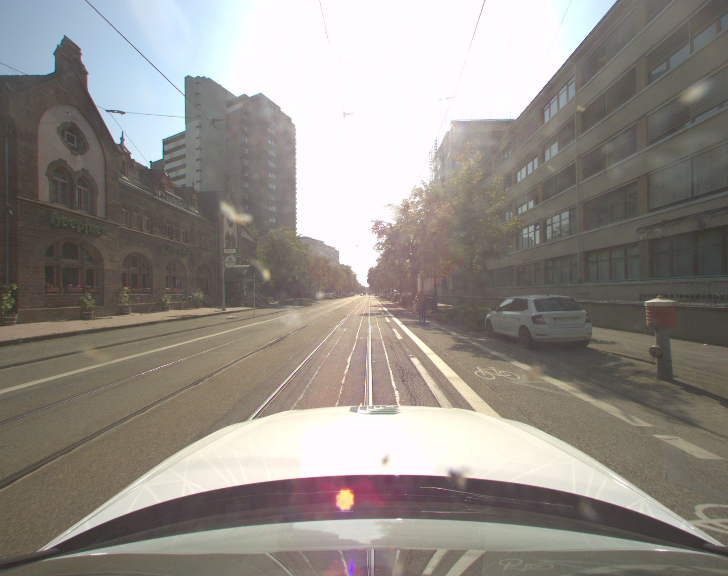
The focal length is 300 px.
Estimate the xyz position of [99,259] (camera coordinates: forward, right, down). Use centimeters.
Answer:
(1701, -1445, -153)

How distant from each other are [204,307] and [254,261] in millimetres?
13616

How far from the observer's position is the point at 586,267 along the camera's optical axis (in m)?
24.9

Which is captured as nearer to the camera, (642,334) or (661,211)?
(642,334)

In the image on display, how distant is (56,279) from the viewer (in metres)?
14.9

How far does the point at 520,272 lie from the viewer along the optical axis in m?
36.7

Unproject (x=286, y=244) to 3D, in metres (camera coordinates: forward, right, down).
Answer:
(40.74, -10.35, -5.65)

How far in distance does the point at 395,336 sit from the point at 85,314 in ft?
51.3

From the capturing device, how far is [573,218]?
26877 millimetres

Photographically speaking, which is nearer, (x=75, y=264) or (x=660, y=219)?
(x=75, y=264)

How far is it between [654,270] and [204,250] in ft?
113

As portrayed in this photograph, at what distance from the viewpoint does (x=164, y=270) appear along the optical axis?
74.4 feet

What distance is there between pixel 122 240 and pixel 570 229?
3448 cm

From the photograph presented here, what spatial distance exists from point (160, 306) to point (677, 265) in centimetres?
3368

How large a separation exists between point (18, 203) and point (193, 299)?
1397 centimetres

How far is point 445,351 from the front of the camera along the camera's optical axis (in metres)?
7.86

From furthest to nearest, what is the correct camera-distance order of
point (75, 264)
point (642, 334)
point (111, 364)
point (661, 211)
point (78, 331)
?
point (661, 211) → point (75, 264) → point (78, 331) → point (642, 334) → point (111, 364)

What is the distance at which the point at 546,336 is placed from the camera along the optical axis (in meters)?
7.77

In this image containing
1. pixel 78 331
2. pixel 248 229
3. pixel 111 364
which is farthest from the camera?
pixel 248 229

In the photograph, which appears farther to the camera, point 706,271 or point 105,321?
point 706,271

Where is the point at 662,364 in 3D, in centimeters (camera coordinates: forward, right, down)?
(601, 603, 152)

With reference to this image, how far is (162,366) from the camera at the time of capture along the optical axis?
6.72 metres

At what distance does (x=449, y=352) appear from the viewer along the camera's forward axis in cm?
765
